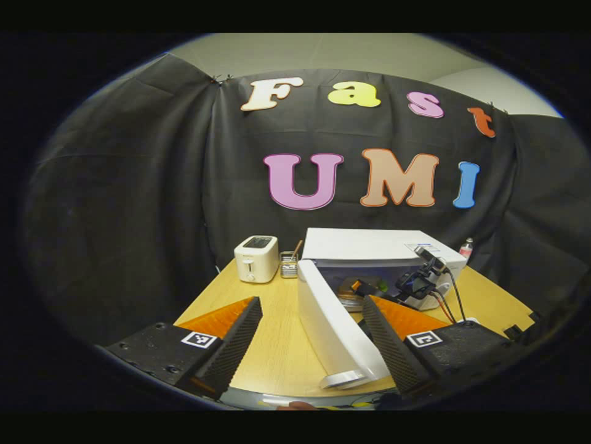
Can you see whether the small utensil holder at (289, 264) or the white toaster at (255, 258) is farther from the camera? small utensil holder
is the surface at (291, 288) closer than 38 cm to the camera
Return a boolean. false
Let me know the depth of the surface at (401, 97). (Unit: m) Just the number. 0.636
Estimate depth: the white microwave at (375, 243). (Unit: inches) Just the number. 20.6
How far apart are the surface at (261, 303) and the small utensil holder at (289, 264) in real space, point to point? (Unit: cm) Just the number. 25.5
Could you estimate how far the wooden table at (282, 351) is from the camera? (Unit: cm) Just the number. 37.6
